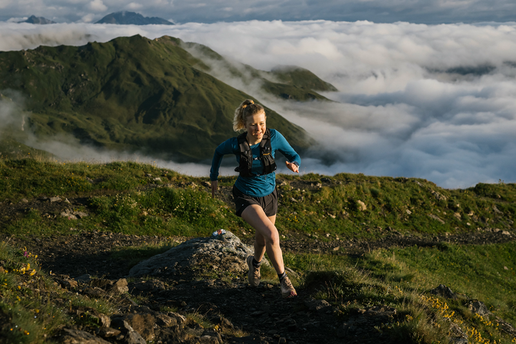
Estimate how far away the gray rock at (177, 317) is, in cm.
502.0
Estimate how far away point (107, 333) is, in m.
3.764
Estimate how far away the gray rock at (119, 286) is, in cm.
658.6
